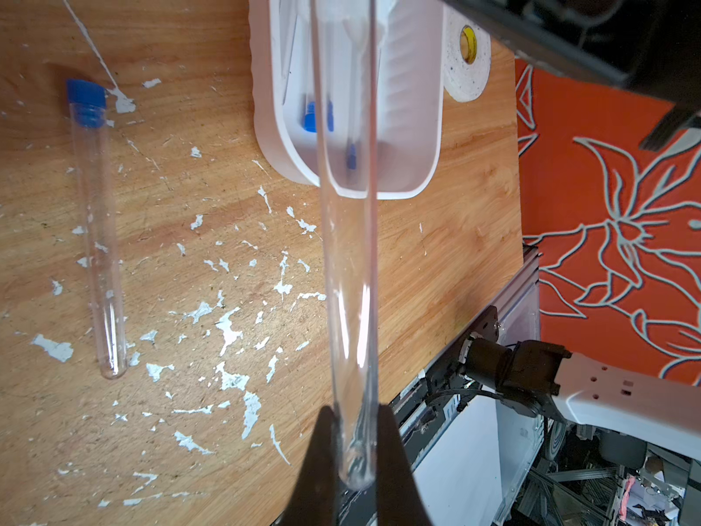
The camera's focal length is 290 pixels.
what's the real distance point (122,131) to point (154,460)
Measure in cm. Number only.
20.9

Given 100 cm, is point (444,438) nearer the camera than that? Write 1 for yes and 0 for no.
1

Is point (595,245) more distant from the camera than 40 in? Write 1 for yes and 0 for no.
0

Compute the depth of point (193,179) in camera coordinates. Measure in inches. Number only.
8.2

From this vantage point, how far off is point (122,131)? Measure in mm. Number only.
181

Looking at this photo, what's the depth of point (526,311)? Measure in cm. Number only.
63.5

